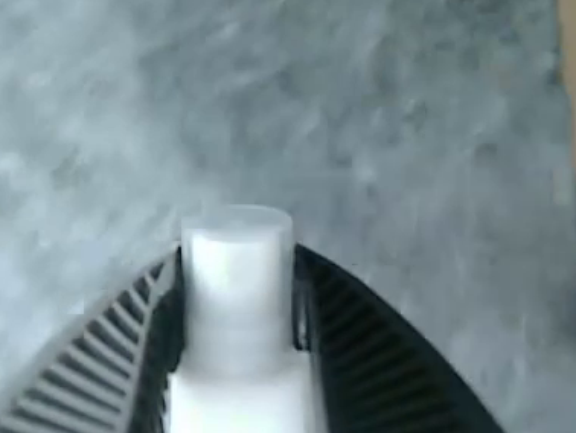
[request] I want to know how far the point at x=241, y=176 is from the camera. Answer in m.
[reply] 0.15
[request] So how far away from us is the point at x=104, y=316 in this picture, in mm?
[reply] 114
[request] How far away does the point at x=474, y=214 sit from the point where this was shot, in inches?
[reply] 6
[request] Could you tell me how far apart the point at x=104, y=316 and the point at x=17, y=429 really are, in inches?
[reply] 1
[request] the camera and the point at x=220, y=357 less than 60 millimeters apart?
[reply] no
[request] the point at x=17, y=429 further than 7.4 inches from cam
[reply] no
